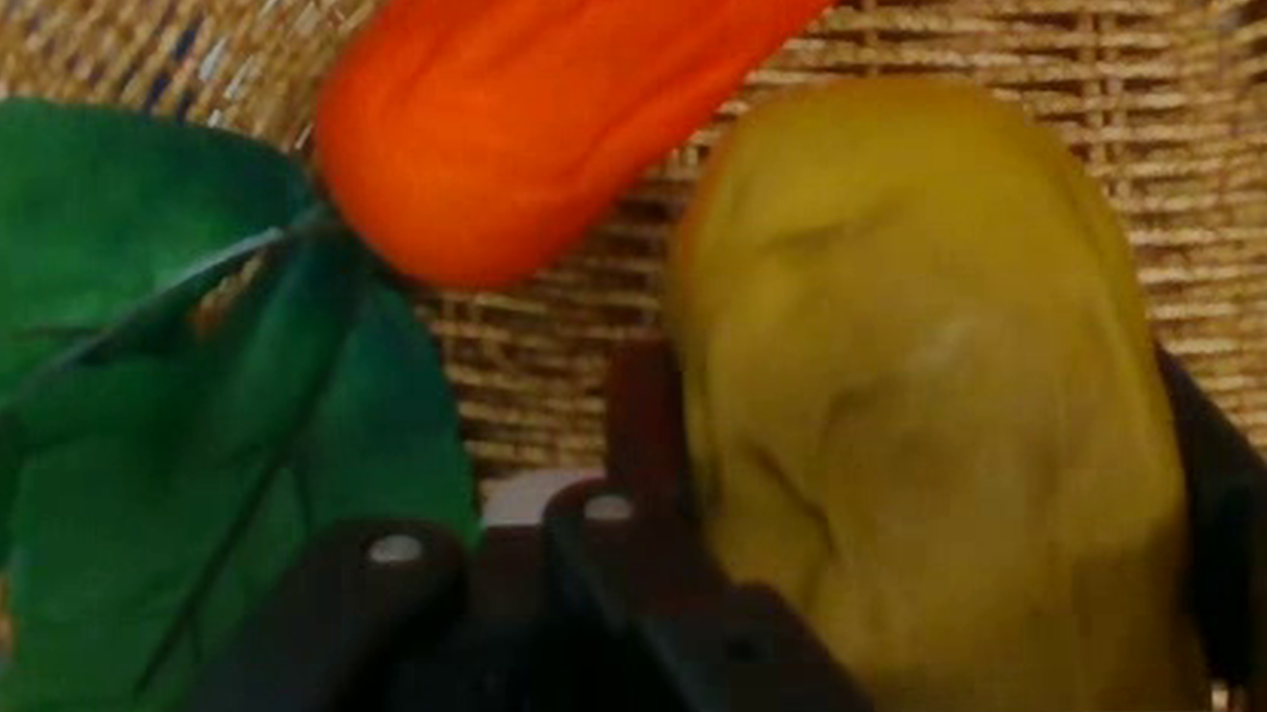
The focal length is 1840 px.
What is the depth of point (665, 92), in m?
0.228
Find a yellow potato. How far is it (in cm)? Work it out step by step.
Location: (921, 397)
Opposite edges: (689, 450), (1155, 373)
Size in the image = sqrt((1155 - 689)**2 + (450 - 373)**2) = 472 px
Actual size ~ 4.1 cm
Depth = focal length * actual size / size in the image = 1840 * 4.1 / 472 = 16.0 cm
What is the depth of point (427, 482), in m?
0.258
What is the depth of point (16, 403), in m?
0.236
